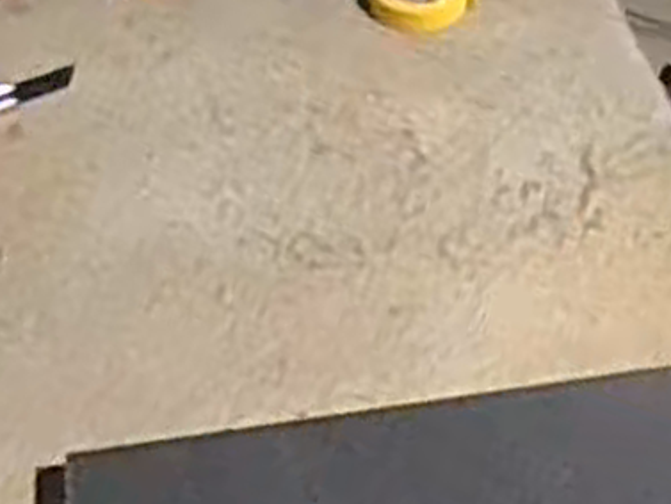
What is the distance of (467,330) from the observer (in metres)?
0.728

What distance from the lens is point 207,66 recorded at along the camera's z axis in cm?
84.4

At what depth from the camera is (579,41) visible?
85.3 cm

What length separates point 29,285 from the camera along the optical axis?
74.2cm

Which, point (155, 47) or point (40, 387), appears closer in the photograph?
point (40, 387)

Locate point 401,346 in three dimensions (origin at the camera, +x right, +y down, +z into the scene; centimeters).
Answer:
(3.4, 4.8, 71.8)

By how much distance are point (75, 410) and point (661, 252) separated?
32.3 centimetres

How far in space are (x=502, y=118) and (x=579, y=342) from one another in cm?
15.8

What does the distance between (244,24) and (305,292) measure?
0.691 ft

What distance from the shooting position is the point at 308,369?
27.82 inches

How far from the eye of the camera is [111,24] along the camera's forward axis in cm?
86.2

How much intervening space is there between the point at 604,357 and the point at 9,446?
0.303 m

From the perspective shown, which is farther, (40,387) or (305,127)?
(305,127)

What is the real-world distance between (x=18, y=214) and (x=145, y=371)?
0.422 feet

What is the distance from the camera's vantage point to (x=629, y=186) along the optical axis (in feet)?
2.575

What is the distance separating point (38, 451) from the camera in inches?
26.79

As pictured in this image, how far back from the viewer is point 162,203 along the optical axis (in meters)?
0.776

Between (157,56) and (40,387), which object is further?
(157,56)

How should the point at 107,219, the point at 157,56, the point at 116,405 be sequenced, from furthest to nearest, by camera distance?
the point at 157,56
the point at 107,219
the point at 116,405

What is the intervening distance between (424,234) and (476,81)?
0.124 meters

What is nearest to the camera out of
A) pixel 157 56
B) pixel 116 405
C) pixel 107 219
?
pixel 116 405

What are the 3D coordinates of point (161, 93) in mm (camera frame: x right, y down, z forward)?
(-104, -94, 827)

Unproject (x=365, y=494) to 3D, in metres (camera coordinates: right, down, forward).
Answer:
(0.013, 0.108, 0.625)
